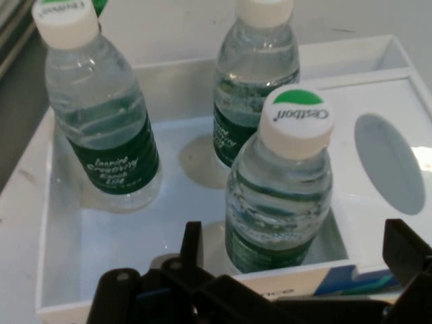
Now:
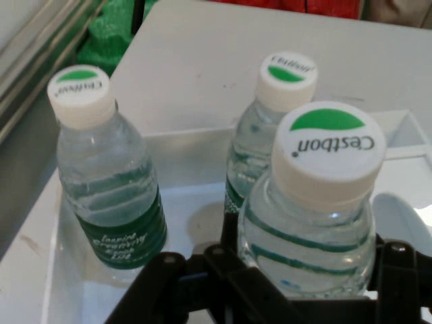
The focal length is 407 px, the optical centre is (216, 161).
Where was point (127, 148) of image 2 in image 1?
[114, 72]
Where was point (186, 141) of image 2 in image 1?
[174, 72]
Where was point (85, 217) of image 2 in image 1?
[77, 140]
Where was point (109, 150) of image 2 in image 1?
[96, 72]
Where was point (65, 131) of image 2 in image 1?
[52, 52]
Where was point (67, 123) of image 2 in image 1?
[53, 43]
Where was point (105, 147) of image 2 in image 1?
[92, 69]
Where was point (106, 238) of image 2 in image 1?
[100, 162]
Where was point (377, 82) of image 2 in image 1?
[368, 12]
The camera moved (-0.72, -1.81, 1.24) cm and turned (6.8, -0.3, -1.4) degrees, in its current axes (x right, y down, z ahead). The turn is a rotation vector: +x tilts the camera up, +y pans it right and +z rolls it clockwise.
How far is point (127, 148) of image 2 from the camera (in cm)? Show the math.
Match in image 1: (114, 72)
Lens distortion: small
Without the rotation = (114, 72) rotated by (-6.8, 0.3, 1.4) degrees = (120, 119)
Parallax in y = 119 − 148 = -29 px
Pixels from centre = 119 − 161 = -42 px
Depth = (focal length × move down − pixels from centre × move ahead) / parallax = (407 × (-1.81) − (-42) × 1.24) / (-29) = (-736.67 − (-52.08)) / (-29) = -684.59 / (-29) = 23.6 cm
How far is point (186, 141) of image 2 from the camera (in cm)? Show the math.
Match in image 1: (174, 72)
Lens distortion: small
Without the rotation = (174, 72) rotated by (-6.8, 0.3, 1.4) degrees = (178, 121)
Parallax in y = 121 − 141 = -20 px
Pixels from centre = 121 − 161 = -40 px
Depth = (focal length × move down − pixels from centre × move ahead) / parallax = (407 × (-1.81) − (-40) × 1.24) / (-20) = (-736.67 − (-49.6)) / (-20) = -687.07 / (-20) = 34.4 cm
